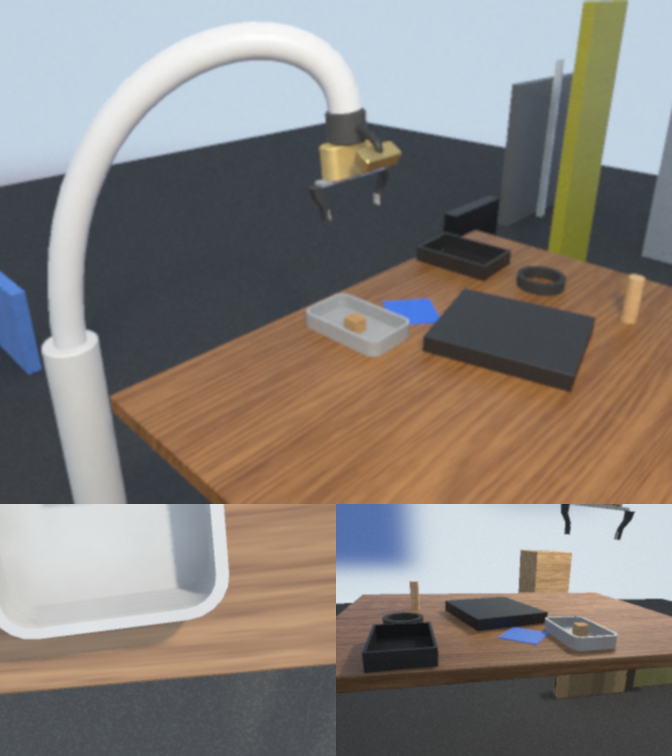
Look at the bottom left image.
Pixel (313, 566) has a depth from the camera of 350 mm.
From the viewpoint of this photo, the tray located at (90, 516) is 329 mm away.
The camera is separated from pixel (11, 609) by 331 mm.
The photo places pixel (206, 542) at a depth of 338 mm.
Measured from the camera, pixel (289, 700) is 1351 mm away.
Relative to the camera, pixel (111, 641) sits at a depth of 361 mm.
